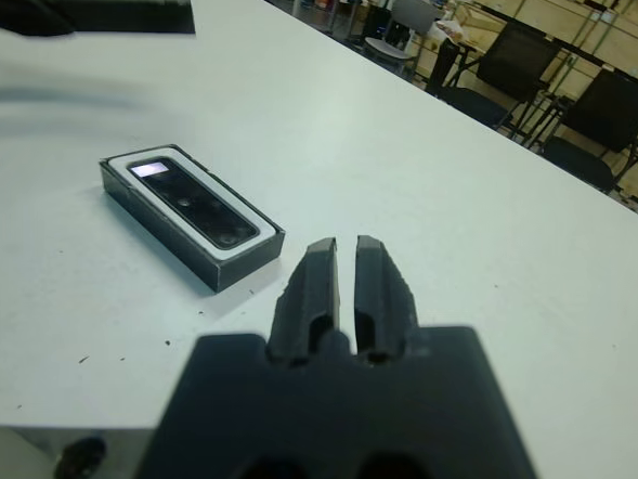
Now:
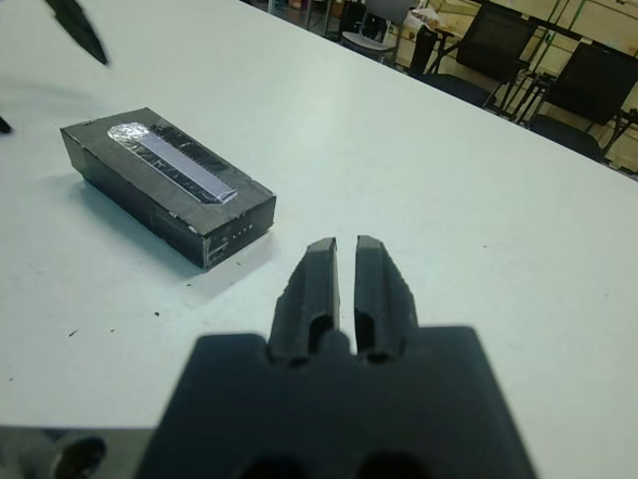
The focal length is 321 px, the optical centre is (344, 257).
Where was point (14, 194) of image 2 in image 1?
[40, 205]
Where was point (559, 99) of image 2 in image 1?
[576, 123]
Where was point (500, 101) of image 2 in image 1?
[517, 120]
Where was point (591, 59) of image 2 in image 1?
[612, 86]
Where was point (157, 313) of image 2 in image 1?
[168, 342]
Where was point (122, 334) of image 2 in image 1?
[136, 356]
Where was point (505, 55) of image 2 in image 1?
[526, 75]
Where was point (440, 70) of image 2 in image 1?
[459, 84]
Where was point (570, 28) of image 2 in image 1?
[593, 53]
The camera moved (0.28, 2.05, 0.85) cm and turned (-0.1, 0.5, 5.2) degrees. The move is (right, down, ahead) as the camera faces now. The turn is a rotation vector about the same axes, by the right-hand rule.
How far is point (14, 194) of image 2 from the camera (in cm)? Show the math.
Same point in image 1: (40, 205)
Lens distortion: too large to triangulate
Depth ≈ 17.5 cm
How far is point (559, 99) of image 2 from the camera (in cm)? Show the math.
Same point in image 1: (576, 123)
Lens distortion: small
Corrected for the turn = (576, 123) rotated by (0.1, -0.5, -5.2) degrees = (559, 103)
Parallax in y = 103 − 99 = 4 px, too small to triangulate
Depth ≈ 207.0 cm
